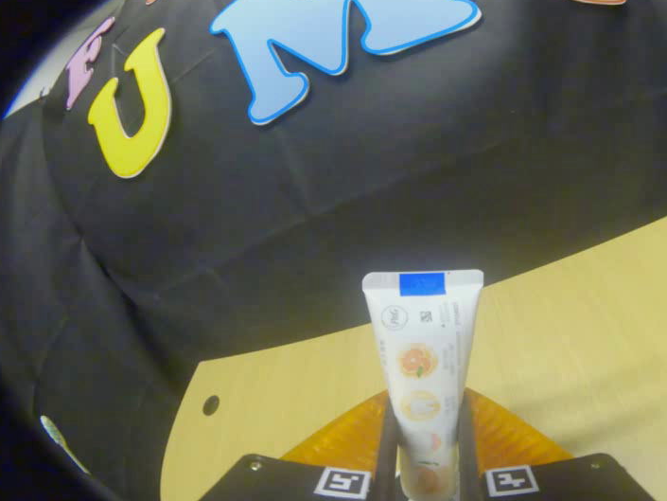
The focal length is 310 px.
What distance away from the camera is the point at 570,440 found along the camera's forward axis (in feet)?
0.470

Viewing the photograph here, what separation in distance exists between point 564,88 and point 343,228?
0.401 meters

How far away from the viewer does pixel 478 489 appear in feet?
0.169

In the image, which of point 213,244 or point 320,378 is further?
point 213,244

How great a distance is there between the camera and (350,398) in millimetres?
346

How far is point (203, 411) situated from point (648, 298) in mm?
768

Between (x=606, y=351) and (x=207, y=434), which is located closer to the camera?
(x=606, y=351)

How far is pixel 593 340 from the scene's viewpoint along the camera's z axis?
20.8 cm

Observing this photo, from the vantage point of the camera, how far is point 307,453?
0.084m

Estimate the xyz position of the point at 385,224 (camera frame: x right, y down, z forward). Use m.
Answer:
(0.076, -0.043, 0.439)

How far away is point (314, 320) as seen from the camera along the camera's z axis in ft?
1.928

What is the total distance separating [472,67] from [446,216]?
9.58 inches

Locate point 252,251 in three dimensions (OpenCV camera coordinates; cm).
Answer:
(-15.1, 0.1, 54.1)

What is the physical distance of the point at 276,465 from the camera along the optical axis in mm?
71

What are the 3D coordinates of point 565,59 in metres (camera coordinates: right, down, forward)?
(0.272, -0.306, 0.232)

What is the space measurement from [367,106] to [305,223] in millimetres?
220

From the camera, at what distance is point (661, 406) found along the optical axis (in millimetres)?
99

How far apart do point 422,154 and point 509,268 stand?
24.4cm

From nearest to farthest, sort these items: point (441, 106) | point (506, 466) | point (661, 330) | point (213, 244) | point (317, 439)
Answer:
point (506, 466), point (317, 439), point (661, 330), point (441, 106), point (213, 244)

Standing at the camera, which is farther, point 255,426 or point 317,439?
point 255,426

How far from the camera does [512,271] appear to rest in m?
0.413

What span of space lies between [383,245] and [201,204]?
0.349 m

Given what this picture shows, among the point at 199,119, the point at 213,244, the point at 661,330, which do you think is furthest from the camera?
the point at 213,244
